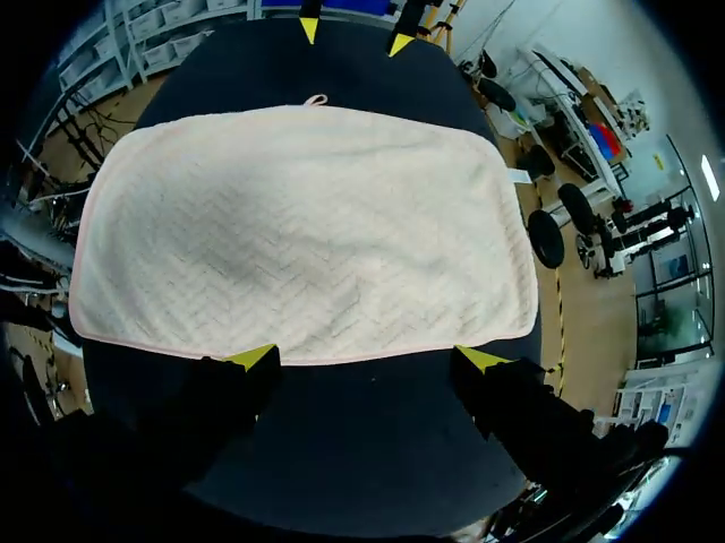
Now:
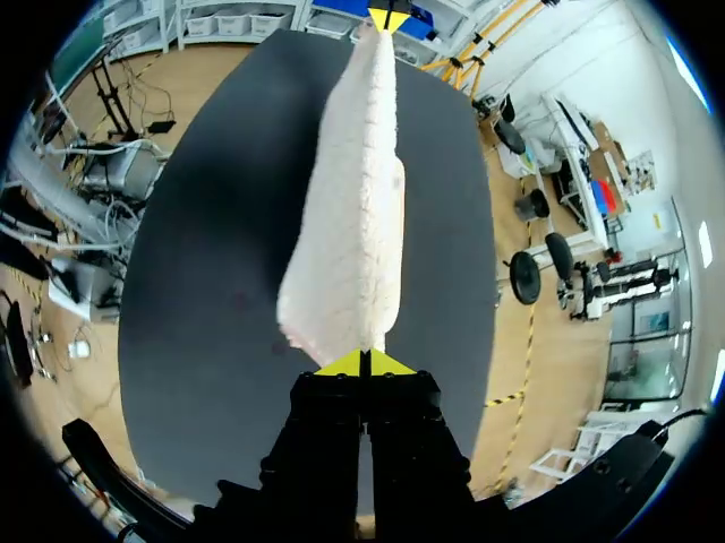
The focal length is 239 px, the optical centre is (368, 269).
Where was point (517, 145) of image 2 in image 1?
[506, 102]
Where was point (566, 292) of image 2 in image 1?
[587, 249]
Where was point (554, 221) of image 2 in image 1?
[560, 176]
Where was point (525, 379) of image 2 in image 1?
[561, 349]
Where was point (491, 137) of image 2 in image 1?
[477, 102]
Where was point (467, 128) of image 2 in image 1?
[447, 73]
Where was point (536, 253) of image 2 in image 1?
[551, 211]
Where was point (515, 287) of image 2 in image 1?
[539, 251]
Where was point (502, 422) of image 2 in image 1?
hidden
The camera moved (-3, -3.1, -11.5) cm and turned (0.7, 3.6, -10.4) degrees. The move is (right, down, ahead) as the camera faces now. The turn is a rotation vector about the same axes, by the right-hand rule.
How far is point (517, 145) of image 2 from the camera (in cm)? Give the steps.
Same point in image 1: (506, 102)
Lens distortion: too large to triangulate
Depth ≈ 114.1 cm
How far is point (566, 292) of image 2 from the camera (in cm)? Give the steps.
Same point in image 1: (587, 249)
Lens distortion: too large to triangulate
Depth ≈ 171.6 cm
